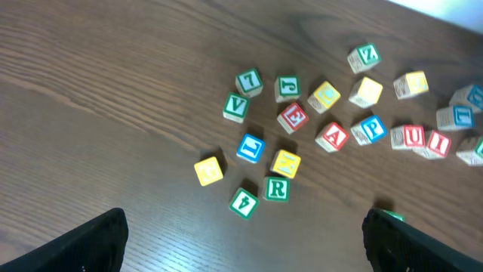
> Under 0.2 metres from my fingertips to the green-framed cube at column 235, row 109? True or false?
false
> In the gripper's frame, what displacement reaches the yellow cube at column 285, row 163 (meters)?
Using the gripper's own axes, the move from the fingertips to the yellow cube at column 285, row 163 is 0.057 metres right, 0.104 metres down and 0.208 metres forward.
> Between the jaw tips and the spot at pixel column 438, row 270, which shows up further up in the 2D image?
The jaw tips are further up in the 2D image.
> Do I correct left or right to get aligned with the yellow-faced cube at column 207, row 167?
That's left.
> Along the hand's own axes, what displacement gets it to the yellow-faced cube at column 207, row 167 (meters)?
Move 0.047 metres left, 0.105 metres down and 0.199 metres forward.
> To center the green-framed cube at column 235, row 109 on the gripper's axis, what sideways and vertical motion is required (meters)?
To center the green-framed cube at column 235, row 109 on the tool axis, the gripper moves 0.010 metres left and 0.043 metres down.
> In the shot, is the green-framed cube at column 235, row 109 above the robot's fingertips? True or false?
True.
